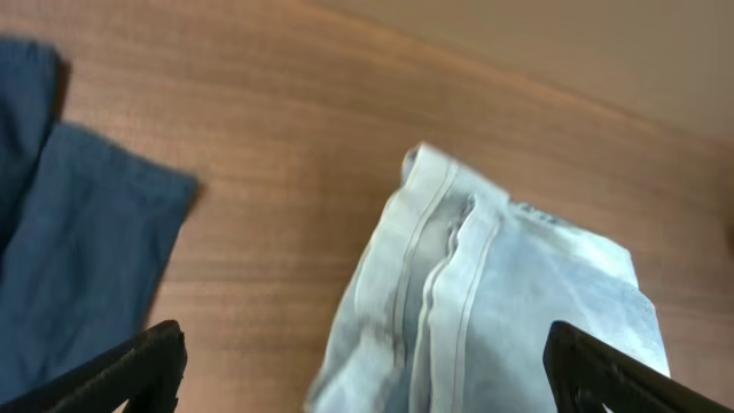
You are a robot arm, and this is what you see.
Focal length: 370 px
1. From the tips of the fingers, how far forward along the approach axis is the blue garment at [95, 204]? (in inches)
4.7 in
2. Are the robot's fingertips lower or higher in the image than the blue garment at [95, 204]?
lower
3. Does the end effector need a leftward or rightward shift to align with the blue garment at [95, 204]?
left
